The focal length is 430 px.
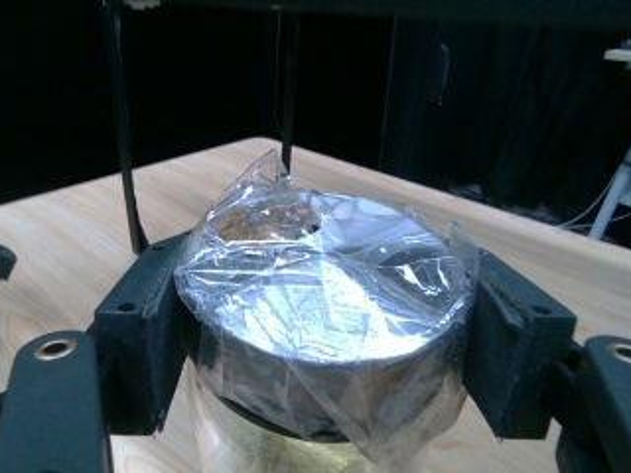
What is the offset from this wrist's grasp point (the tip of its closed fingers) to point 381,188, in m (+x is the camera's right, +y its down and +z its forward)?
(0.082, -0.066, 0.428)

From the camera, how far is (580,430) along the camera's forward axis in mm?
65

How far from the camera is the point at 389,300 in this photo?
0.211 feet

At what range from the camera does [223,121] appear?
147.2cm

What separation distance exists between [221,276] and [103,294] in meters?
0.29

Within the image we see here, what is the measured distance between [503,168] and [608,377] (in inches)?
85.00

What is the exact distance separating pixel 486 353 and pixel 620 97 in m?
2.04

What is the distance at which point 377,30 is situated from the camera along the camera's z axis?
1.35m

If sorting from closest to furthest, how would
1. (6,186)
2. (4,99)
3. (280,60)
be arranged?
1. (4,99)
2. (6,186)
3. (280,60)

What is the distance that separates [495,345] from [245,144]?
0.62m

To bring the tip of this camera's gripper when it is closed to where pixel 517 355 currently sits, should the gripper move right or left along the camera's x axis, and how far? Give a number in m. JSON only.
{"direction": "right", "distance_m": 0.033}

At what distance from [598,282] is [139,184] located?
482 millimetres

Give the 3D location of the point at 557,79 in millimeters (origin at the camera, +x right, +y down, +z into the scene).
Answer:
(967, -632, 1812)

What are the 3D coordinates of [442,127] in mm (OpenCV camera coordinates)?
(488, -424, 1709)

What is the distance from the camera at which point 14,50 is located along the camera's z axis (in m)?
0.93

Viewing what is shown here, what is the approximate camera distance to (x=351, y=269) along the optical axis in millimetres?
68

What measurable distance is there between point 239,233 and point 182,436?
0.19 metres

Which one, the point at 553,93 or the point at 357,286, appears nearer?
the point at 357,286

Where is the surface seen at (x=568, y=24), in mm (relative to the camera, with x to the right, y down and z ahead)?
(74, -62, 133)

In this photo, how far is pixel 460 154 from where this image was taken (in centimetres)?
205.9

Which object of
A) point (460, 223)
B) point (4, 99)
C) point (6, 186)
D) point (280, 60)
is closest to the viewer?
point (460, 223)

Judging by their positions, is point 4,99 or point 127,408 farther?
point 4,99

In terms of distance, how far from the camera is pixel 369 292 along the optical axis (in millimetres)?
65

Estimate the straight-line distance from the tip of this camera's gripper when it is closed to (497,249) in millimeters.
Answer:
365

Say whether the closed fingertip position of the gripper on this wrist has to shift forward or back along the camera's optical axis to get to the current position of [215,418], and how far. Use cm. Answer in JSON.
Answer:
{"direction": "back", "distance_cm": 4.4}

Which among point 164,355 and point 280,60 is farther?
point 280,60

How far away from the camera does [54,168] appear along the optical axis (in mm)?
1101
